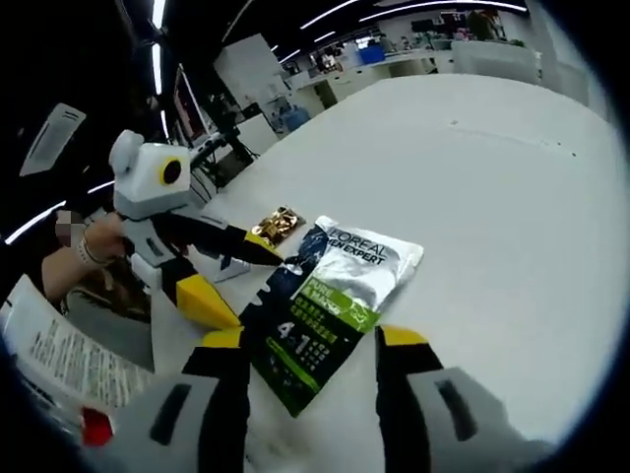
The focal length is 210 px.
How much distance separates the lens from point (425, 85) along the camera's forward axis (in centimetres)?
43.7

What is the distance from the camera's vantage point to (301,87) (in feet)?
8.75

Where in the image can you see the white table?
(492, 198)

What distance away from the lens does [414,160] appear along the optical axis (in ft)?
0.74

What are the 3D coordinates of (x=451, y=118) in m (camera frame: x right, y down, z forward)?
(0.238, -0.201, 0.254)

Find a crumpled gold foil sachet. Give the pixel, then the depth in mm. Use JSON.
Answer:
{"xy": [279, 225], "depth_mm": 256}

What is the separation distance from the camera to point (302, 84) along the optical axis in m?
2.76

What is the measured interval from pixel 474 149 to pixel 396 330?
0.809ft

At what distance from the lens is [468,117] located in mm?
236

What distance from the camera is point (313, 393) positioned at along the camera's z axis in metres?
0.11

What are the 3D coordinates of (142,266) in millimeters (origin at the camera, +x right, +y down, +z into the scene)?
(-120, 21, 108)

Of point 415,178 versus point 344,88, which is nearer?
point 415,178

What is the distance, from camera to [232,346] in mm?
83

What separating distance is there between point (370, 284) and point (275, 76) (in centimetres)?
426.1

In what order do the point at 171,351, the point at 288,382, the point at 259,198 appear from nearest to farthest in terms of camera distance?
the point at 288,382 → the point at 171,351 → the point at 259,198

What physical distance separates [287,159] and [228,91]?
165.20 inches

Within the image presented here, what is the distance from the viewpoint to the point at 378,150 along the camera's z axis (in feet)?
0.92

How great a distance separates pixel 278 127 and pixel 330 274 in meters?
3.87

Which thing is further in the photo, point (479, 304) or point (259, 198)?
point (259, 198)
